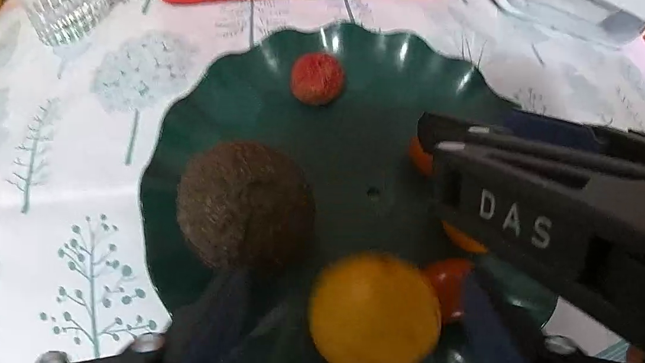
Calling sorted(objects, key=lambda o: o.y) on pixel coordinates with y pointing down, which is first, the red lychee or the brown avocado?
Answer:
the red lychee
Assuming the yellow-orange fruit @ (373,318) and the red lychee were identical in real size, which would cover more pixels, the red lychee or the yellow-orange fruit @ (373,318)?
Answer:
the yellow-orange fruit
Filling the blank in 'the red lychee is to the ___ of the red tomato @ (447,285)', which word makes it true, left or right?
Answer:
left
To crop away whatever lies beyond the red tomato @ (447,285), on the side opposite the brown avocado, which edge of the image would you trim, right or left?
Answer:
right
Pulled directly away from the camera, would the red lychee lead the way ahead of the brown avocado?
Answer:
yes
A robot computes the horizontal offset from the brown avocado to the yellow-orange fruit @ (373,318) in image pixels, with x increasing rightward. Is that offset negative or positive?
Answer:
positive
